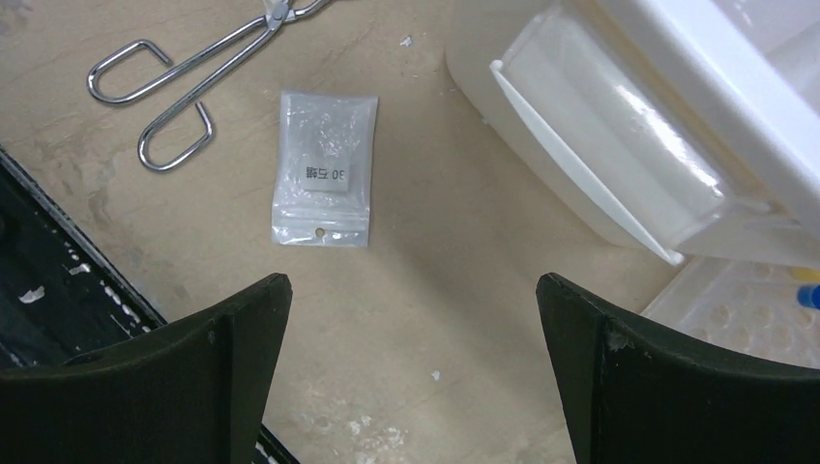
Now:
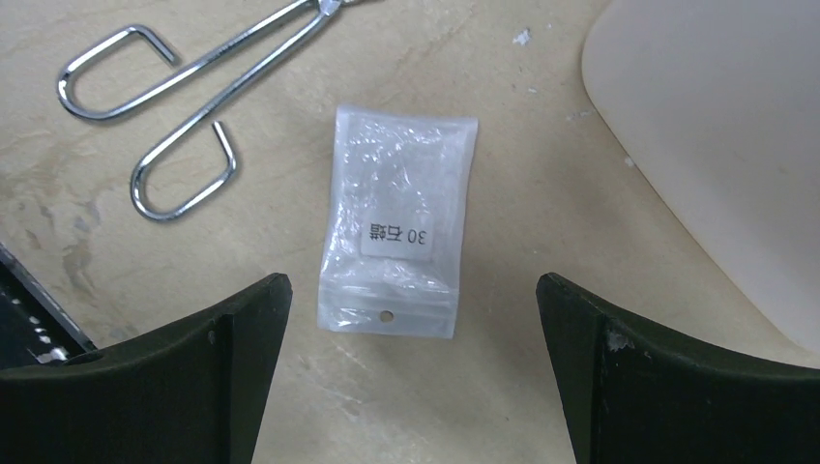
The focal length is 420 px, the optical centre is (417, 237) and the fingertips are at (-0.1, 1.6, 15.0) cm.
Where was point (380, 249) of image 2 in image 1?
[314, 184]
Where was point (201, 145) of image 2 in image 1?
[188, 119]
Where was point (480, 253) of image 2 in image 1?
[384, 186]
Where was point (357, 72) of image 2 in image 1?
[295, 67]
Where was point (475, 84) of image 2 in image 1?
[375, 73]
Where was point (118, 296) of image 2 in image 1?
[128, 225]
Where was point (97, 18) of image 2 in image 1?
[115, 36]
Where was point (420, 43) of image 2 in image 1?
[337, 46]
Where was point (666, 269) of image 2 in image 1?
[516, 194]
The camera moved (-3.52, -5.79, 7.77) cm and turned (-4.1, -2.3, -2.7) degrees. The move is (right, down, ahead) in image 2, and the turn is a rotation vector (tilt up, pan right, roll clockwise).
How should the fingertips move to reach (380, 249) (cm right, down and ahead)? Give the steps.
In image 1: (314, 184)
Lens distortion: small
With the camera's turn undone = (314, 184) rotated by (4.1, 2.3, 2.7) degrees = (334, 149)
Disparity in y = 149 − 249 = -100 px
Pixels from centre = 149 − 237 = -88 px
Depth = (focal length × move down − pixels from centre × move ahead) ÷ disparity = (420 × (-5.79) − (-88) × 7.77) ÷ (-100) = (-2431.8 − (-683.76)) ÷ (-100) = -1748.04 ÷ (-100) = 17.5 cm
Right of the camera = (x − centre x) × depth ÷ focal length = (380 − 417) × 17.5 ÷ 420 = -1.5 cm
Down from the camera = (y − centre y) × depth ÷ focal length = (249 − 237) × 17.5 ÷ 420 = 0.5 cm
Offset = (right, down, depth) − fingertips = (-1.5, 0.5, 17.5) − (-0.1, 1.6, 15.0) = (-1.4, -1.1, 2.5) cm
Between the fingers? no
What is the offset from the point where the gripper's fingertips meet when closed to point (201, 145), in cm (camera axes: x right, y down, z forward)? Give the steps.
In image 1: (188, 119)
Lens distortion: small
With the camera's turn undone = (188, 119) rotated by (4.1, 2.3, 2.7) degrees = (211, 78)
Disparity in y = 78 − 145 = -67 px
Pixels from centre = 78 − 237 = -159 px
Depth = (focal length × move down − pixels from centre × move ahead) ÷ disparity = (420 × (-5.79) − (-159) × 7.77) ÷ (-67) = (-2431.8 − (-1235.43)) ÷ (-67) = -1196.37 ÷ (-67) = 17.9 cm
Right of the camera ≈ -9.4 cm
Down from the camera ≈ -4.0 cm
Offset = (right, down, depth) − fingertips = (-9.4, -4.0, 17.9) − (-0.1, 1.6, 15.0) = (-9.3, -5.6, 2.9) cm
Between the fingers? no
